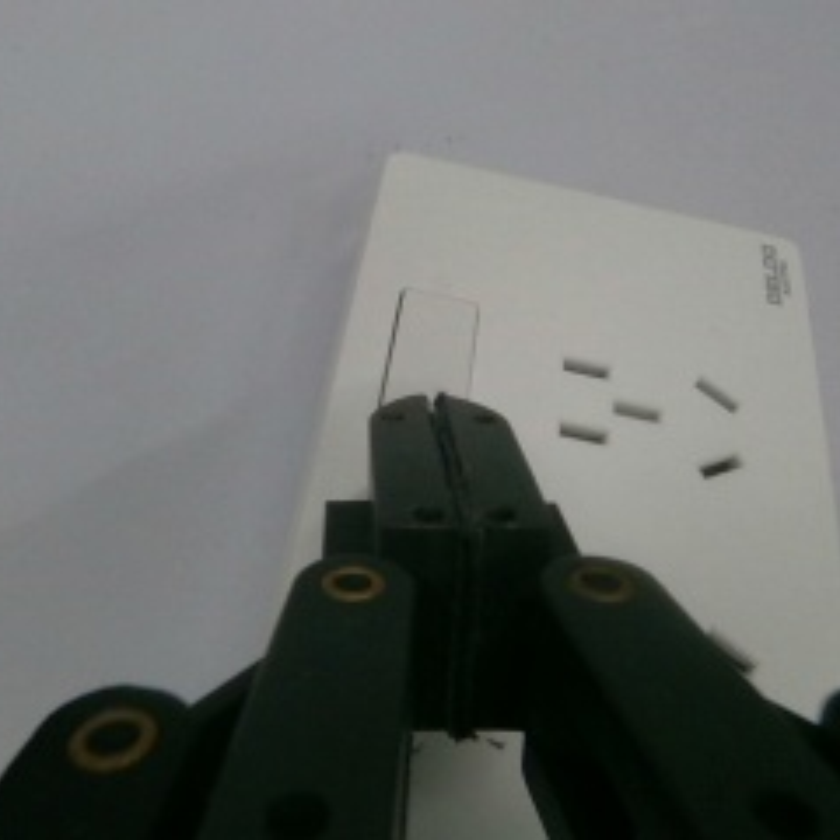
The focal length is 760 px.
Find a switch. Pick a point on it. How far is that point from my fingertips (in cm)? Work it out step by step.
Where the fingertips would meet: at (418, 470), depth ≈ 11.4 cm
Switch: at (435, 344), depth ≈ 12.8 cm
Ahead = object depth − fingertip depth = 12.8 − 11.4 = 1.4 cm
Right of the fingertips ≈ 0.4 cm
Down from the fingertips ≈ -2.0 cm
Distance = √(ahead² + right² + down²) = √(1.4² + 0.4² + (-2.0)²) = 2.5 cm
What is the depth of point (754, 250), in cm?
14.8
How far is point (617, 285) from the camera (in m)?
0.139
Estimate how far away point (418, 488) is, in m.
0.083
